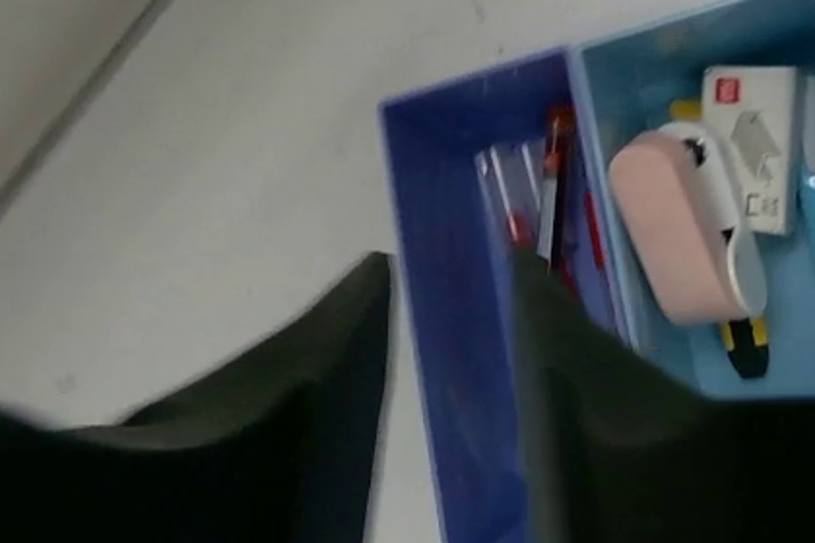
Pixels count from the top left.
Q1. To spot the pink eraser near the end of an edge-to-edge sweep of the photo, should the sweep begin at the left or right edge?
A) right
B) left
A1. B)

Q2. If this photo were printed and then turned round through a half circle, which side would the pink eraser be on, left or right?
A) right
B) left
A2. B)

